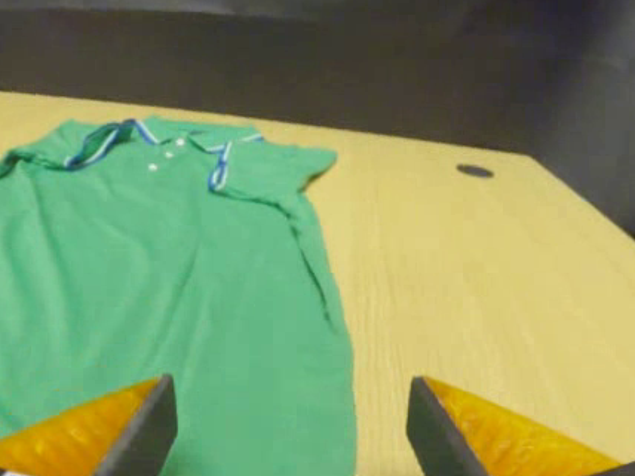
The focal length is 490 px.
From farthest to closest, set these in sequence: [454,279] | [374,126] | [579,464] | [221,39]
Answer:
[374,126] → [221,39] → [454,279] → [579,464]

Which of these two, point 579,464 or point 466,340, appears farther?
point 466,340

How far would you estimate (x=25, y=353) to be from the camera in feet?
0.731

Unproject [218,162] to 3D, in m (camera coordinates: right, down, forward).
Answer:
(-0.109, -0.093, 0.511)

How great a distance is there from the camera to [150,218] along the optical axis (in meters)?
0.390

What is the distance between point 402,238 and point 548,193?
0.284 metres

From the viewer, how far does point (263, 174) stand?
49.8 cm

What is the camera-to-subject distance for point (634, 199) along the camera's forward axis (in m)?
0.667

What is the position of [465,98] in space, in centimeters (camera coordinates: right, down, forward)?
(23.5, -24.2, 69.5)

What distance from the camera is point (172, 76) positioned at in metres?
0.720

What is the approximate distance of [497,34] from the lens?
2.029 ft

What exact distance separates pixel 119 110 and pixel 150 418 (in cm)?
71.2

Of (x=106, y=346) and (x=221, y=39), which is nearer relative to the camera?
(x=106, y=346)

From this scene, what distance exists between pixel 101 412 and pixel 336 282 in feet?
0.771

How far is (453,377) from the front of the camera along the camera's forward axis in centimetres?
26.2

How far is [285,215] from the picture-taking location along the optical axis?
421 mm

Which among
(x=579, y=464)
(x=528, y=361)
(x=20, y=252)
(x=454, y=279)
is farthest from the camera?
(x=454, y=279)

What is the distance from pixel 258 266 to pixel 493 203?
302 mm

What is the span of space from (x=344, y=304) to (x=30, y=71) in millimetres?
801

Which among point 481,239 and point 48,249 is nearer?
point 48,249

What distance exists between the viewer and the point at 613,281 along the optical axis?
1.237 feet

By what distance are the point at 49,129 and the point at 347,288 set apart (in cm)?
50.9

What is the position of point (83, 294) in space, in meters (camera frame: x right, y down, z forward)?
(-0.150, 0.046, 0.283)
